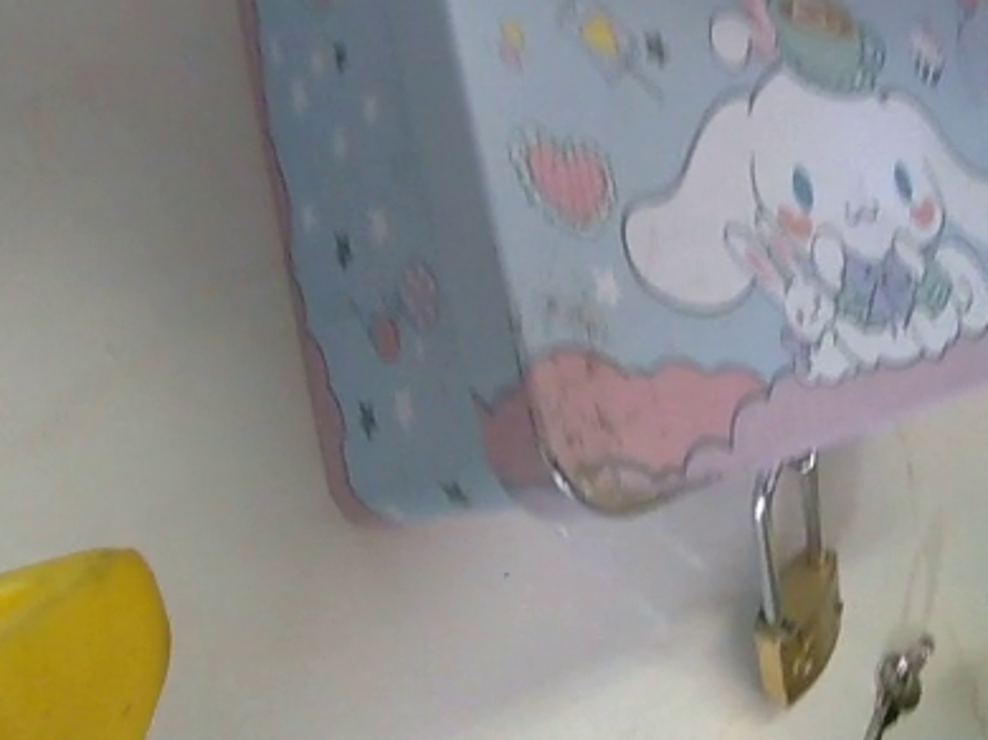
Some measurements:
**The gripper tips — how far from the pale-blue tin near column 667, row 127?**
~0.092 metres

